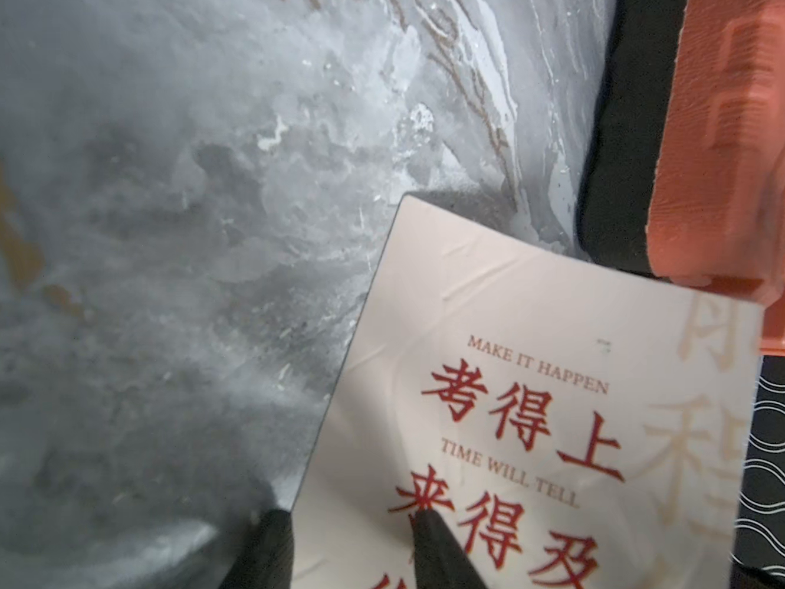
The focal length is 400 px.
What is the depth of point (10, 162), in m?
0.061
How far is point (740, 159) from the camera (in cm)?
13.4
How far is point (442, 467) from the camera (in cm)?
10.0
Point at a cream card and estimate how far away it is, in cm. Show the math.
Location: (542, 398)
Endpoints: (319, 436), (738, 492)
Size in pixels = sqrt((738 - 319)^2 + (492 - 436)^2) = 423 px
True size: about 10.5 cm
Depth = focal length * true size / size in pixels = 400 * 10.5 / 423 = 9.9 cm
